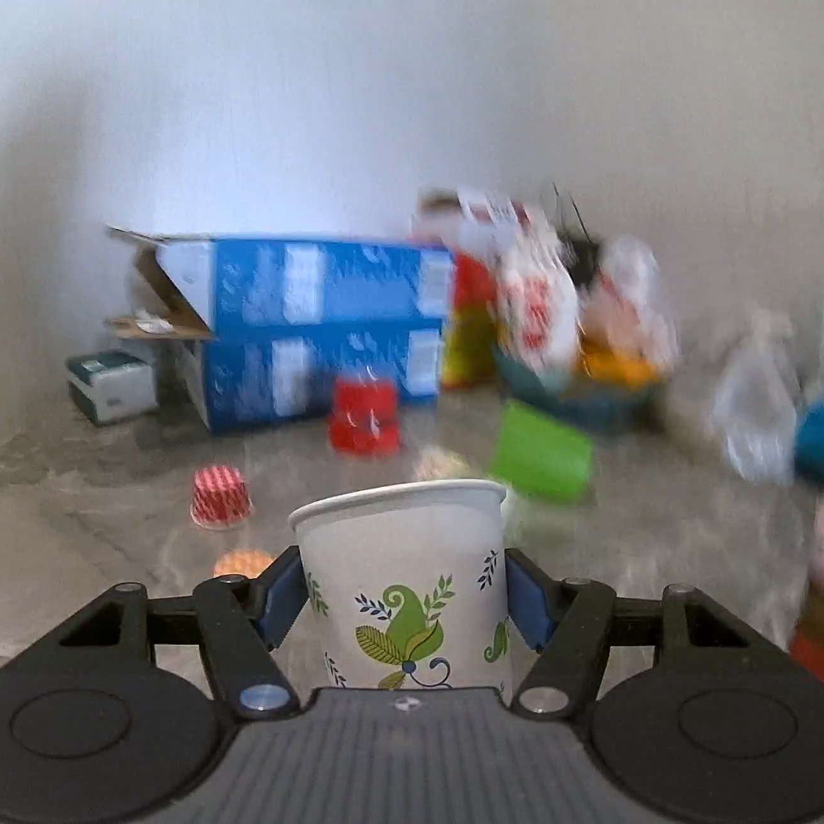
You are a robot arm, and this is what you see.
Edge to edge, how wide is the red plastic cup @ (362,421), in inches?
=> Approx. 2.5 inches.
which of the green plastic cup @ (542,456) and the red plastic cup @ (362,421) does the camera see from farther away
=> The red plastic cup.
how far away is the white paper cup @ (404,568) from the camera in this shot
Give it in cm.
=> Approx. 11.4 centimetres.
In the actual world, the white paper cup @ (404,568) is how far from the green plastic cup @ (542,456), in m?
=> Approx. 0.287 metres.
